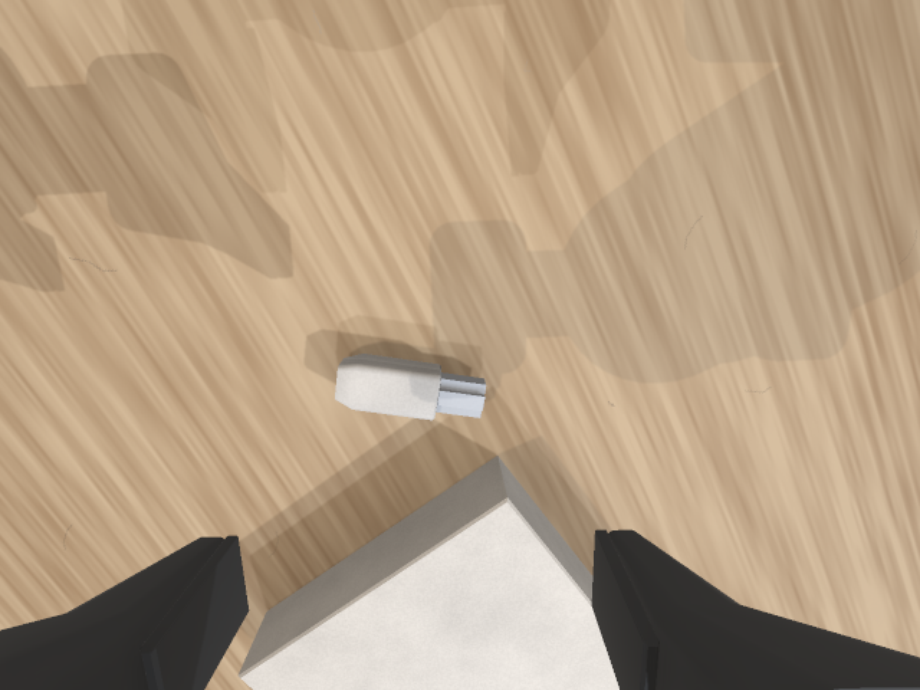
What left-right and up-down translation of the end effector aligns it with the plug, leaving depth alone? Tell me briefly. Adjust 10mm left and 13mm up.
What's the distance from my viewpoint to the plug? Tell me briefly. Around 152mm.
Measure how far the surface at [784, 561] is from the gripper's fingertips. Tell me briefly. It measures 174mm.
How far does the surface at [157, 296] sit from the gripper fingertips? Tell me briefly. 126mm from the fingertips.
